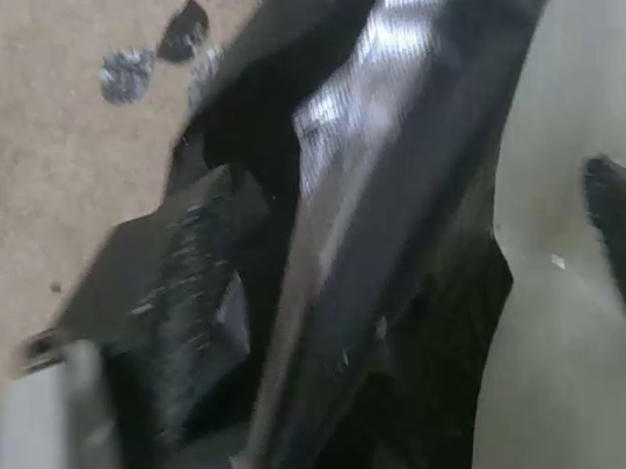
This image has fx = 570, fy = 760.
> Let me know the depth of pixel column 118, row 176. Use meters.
Roughly 0.573 m.
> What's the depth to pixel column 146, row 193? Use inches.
Estimated at 21.9 in.
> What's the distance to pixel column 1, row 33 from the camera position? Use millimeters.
The camera is 674 mm from pixel column 1, row 33.
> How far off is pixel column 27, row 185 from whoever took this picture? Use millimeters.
604 mm.
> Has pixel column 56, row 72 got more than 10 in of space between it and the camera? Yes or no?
yes
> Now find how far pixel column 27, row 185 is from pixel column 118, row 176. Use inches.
Estimated: 4.2 in.
